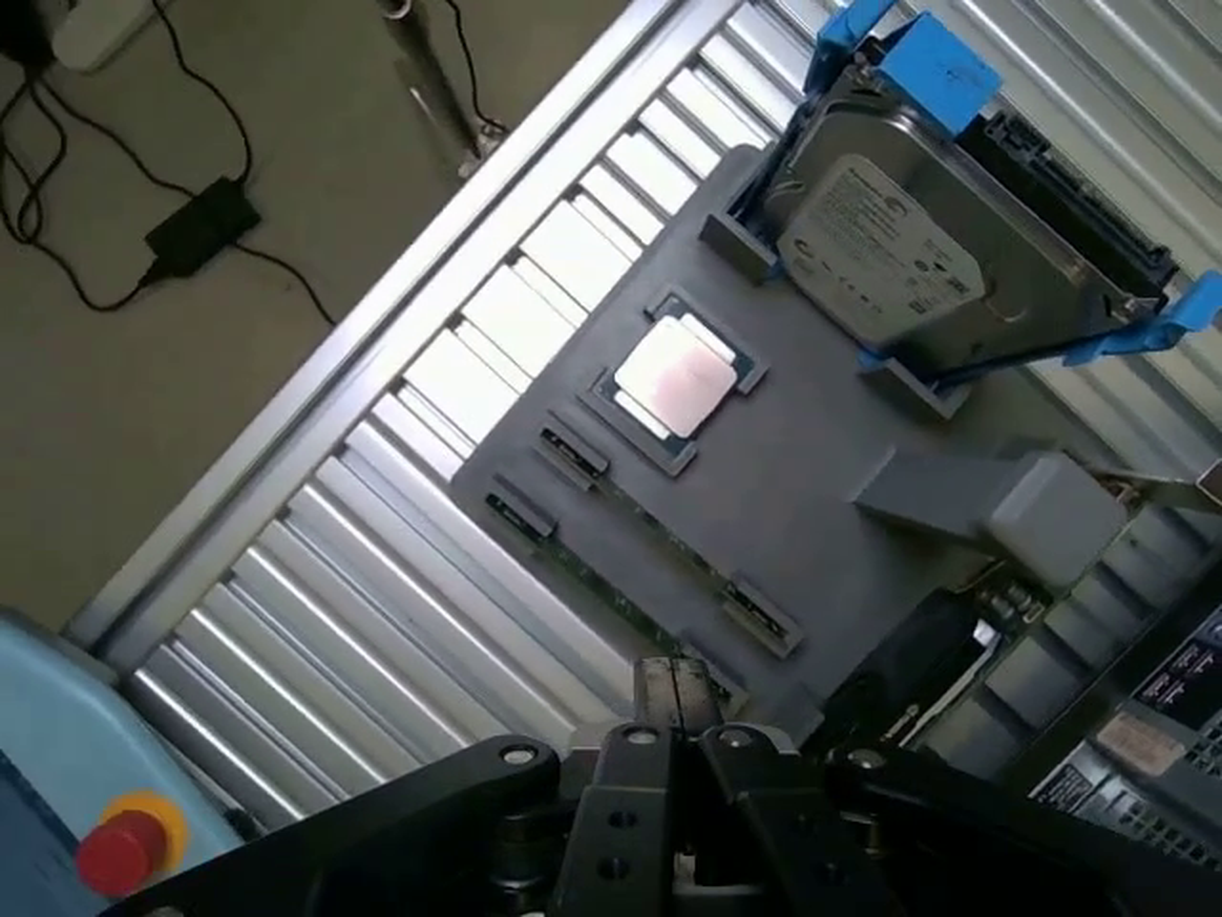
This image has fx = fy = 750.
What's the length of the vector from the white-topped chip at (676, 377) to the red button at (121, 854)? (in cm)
29.2 centimeters.
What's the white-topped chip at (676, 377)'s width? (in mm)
42 millimeters.
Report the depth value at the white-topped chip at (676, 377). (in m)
0.322 meters.
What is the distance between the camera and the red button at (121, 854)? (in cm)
29.1 centimeters.
